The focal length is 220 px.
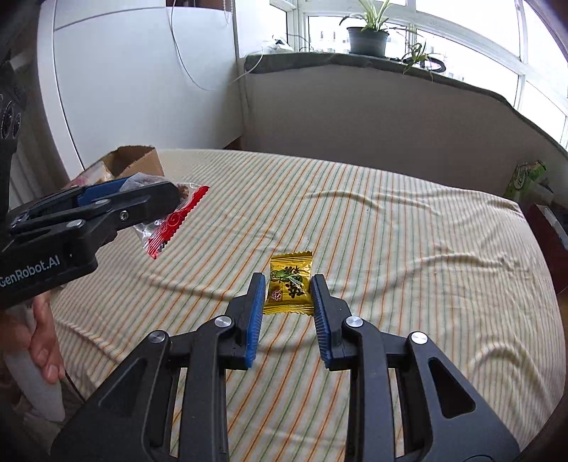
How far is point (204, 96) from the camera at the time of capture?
1.802 ft

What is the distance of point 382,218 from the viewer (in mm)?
235

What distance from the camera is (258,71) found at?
2.028 ft

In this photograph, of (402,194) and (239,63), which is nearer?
(402,194)

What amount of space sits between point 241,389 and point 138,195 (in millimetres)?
138

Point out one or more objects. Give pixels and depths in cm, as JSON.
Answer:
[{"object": "yellow candy packet", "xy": [290, 283], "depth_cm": 10.5}]

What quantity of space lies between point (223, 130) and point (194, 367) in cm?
76.8

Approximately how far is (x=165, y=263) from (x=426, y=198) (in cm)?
33.5

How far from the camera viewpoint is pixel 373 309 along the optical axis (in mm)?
158

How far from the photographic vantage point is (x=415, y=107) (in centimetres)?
51.0

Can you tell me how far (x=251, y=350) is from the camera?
0.06 metres

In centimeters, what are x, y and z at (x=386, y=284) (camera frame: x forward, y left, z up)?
(17.2, -8.8, -5.3)

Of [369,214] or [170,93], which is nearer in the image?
[369,214]

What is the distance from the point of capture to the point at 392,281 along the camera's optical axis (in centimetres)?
17.5

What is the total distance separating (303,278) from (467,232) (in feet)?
0.81

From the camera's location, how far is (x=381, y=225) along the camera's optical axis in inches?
8.99

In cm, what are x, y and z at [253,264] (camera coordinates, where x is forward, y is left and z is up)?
(19.9, 3.0, -3.7)

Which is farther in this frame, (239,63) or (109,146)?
(239,63)
